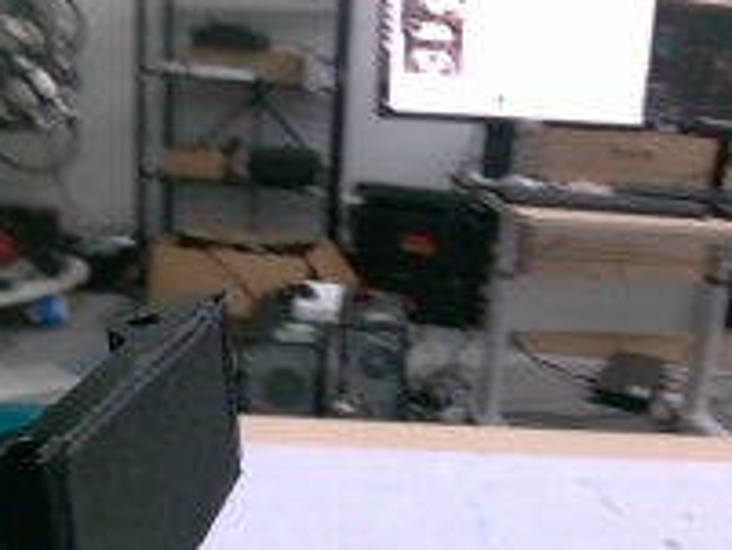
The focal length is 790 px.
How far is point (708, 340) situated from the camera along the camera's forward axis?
1944mm

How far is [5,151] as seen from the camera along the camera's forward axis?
3.266 m

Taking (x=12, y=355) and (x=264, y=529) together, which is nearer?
(x=264, y=529)

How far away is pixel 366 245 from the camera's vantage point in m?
2.924

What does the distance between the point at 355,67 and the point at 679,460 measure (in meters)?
2.839

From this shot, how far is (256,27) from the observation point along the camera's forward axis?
319.0 centimetres

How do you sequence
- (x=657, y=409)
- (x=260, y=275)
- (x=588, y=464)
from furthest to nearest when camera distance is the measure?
(x=260, y=275) > (x=657, y=409) > (x=588, y=464)

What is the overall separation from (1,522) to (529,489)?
0.381 meters

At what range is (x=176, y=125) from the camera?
3.346 metres

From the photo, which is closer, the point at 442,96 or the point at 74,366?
the point at 442,96

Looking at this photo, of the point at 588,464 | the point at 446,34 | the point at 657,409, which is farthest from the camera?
the point at 657,409

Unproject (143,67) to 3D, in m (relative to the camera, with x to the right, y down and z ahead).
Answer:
(-0.773, -0.733, 2.941)

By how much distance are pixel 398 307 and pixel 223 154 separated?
1401mm

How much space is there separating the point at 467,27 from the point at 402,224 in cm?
120.2

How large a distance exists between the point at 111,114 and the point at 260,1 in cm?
73.4

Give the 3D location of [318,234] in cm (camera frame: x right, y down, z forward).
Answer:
(-18.1, -16.1, 327.1)

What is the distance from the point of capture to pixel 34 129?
275.3 cm

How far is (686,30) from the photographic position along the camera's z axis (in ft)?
5.979

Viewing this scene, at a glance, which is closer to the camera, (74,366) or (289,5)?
(74,366)

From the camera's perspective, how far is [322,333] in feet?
5.285

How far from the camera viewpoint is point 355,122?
321.6 cm

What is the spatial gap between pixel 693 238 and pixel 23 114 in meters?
2.171

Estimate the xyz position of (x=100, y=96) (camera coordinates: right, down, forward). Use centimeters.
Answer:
(-102.1, -69.4, 325.9)
